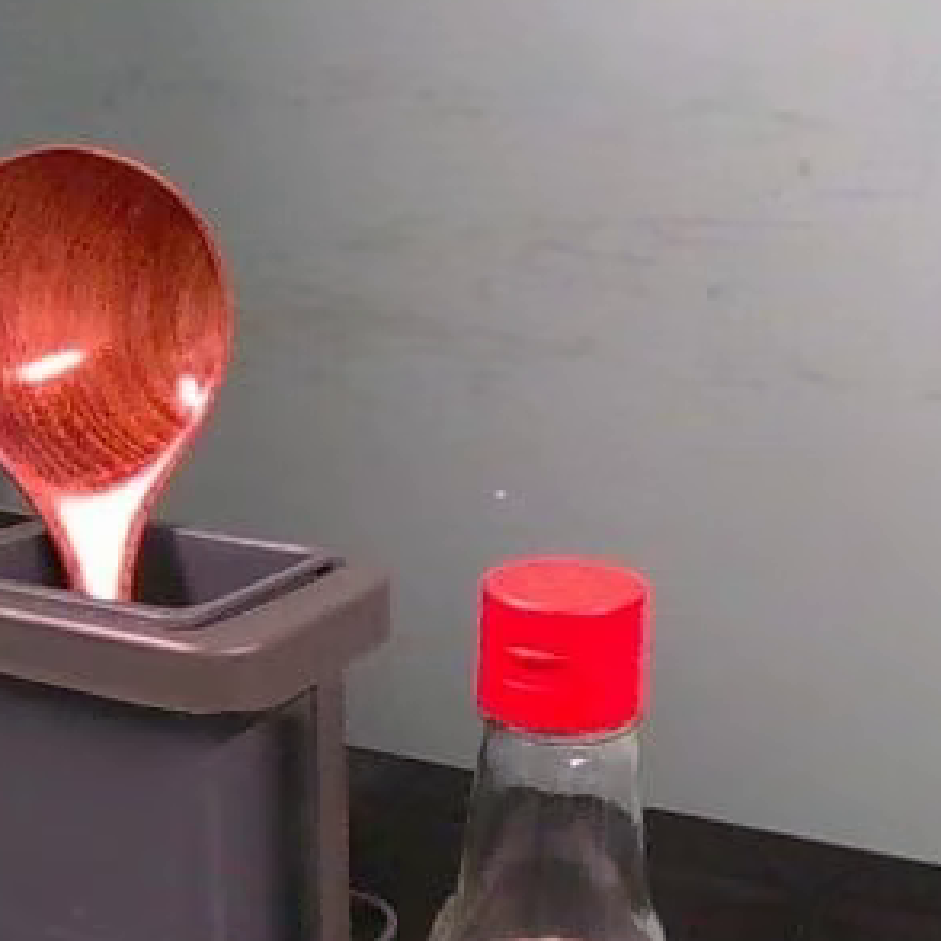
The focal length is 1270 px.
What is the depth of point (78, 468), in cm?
26.3
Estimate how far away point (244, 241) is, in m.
0.84
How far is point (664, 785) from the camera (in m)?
0.84
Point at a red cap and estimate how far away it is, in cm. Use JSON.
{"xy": [564, 622], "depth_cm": 20.2}
